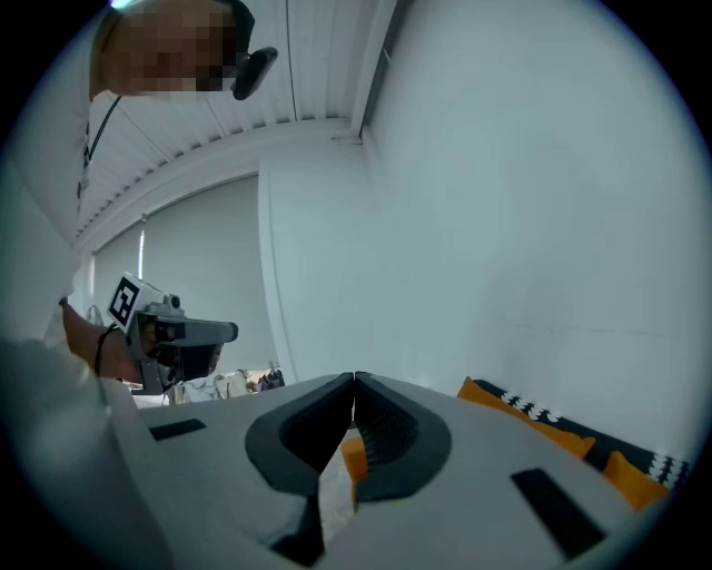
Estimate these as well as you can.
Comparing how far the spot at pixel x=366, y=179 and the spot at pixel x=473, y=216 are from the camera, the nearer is the spot at pixel x=473, y=216.
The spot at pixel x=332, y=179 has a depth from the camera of 1279 mm.
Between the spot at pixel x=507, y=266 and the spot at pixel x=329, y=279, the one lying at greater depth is the spot at pixel x=329, y=279.
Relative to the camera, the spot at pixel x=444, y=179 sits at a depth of 683 mm.
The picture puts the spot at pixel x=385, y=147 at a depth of 1137 mm.
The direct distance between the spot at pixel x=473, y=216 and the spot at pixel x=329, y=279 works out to 947 mm.
